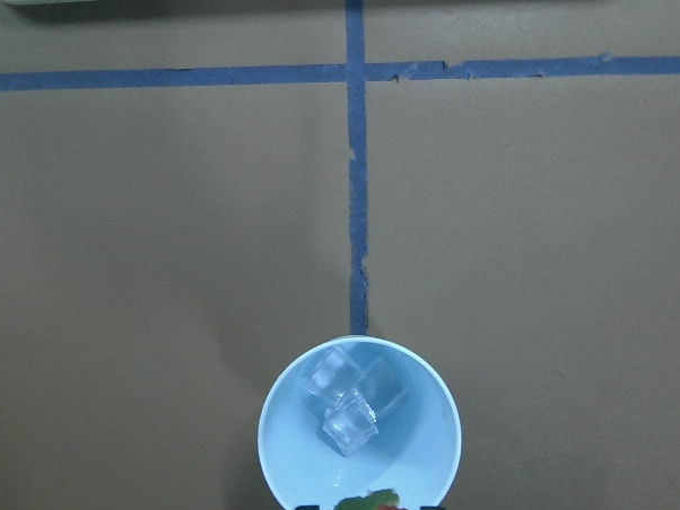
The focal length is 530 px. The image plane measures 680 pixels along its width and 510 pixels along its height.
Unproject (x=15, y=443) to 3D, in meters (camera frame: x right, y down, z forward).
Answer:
(-0.177, 0.103, 0.282)

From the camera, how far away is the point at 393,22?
285 mm

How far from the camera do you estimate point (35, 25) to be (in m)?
0.287

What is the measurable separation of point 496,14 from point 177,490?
30.9cm

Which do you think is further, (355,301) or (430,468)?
(355,301)

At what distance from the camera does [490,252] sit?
28.3cm

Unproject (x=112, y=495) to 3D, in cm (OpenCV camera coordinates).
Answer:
(-12.3, 13.0, 28.1)

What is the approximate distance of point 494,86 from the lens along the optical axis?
0.284 meters

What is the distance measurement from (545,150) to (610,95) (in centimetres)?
4.6

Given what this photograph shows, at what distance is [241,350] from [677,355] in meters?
0.233

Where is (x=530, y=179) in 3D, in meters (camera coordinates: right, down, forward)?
(0.102, -0.040, 0.283)

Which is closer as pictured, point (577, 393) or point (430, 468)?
point (430, 468)

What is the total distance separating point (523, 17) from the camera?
0.285 meters

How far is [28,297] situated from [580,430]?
305mm

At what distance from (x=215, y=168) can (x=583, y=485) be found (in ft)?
0.853

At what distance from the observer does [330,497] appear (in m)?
0.225

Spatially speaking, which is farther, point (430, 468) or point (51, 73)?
point (51, 73)

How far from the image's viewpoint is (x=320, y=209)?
28.4 centimetres

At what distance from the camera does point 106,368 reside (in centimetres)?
28.3

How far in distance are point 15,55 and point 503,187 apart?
0.277m

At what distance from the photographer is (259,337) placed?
0.927 feet
